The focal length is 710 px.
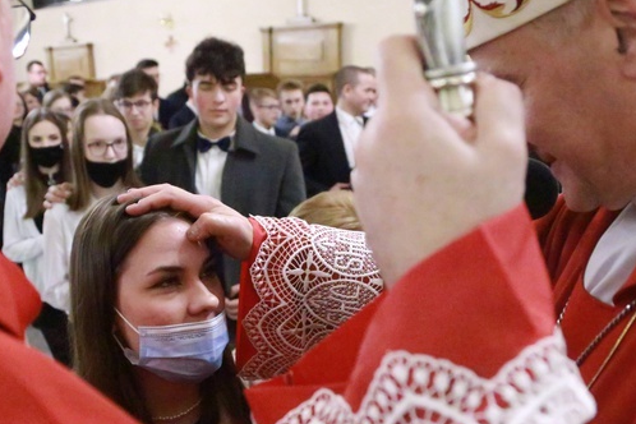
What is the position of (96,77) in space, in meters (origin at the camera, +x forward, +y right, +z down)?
(15.81, -4.91, -2.98)

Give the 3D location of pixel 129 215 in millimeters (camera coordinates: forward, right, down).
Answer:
(1904, -508, 9)

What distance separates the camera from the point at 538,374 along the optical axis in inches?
26.3

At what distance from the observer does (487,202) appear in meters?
0.72

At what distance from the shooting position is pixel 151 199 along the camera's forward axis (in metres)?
1.84

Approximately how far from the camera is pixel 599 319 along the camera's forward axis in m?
1.26

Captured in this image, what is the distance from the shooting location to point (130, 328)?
6.28ft

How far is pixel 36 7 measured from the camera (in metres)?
16.1

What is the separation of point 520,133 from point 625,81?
1.60 ft

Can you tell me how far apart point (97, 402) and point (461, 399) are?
0.40 metres

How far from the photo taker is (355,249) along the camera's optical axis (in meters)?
1.76

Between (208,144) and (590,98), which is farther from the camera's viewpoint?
(208,144)

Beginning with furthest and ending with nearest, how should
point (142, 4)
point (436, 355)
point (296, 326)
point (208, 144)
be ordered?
point (142, 4) → point (208, 144) → point (296, 326) → point (436, 355)

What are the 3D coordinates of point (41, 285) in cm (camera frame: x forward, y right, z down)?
(361, -143, 38)

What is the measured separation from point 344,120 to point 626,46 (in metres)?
4.51

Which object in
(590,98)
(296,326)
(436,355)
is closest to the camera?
(436,355)

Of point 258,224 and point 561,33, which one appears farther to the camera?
point 258,224

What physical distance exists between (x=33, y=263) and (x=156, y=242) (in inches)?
86.2

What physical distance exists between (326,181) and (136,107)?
1501 millimetres

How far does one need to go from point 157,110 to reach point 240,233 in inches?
229

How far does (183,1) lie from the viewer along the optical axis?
1419cm

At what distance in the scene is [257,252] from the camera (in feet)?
5.67
